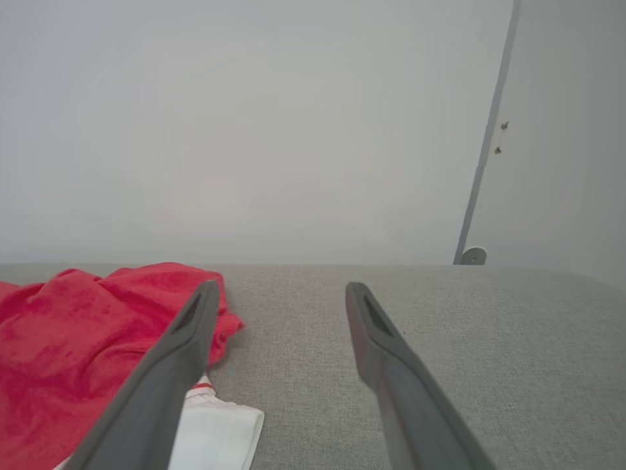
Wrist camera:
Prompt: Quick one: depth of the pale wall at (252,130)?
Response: 0.473 m

